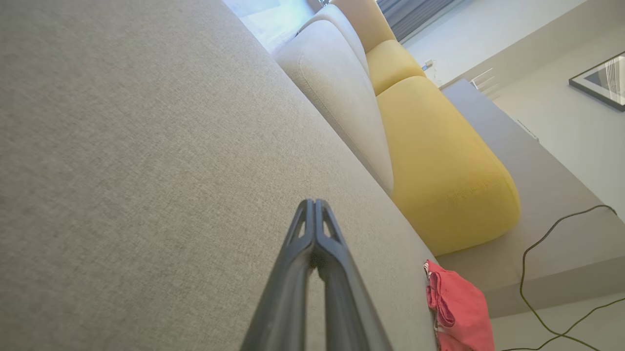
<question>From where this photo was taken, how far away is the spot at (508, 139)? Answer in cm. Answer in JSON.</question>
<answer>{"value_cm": 111.9}</answer>
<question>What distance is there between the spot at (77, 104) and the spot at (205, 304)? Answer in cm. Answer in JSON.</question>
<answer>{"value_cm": 14.6}</answer>
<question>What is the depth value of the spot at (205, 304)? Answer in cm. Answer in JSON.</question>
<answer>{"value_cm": 15.2}</answer>
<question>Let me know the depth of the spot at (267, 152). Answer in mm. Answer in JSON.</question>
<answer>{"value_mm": 253}</answer>
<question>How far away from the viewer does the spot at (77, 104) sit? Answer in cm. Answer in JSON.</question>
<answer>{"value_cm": 13.6}</answer>
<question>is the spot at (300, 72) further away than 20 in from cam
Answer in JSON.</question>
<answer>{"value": true}</answer>
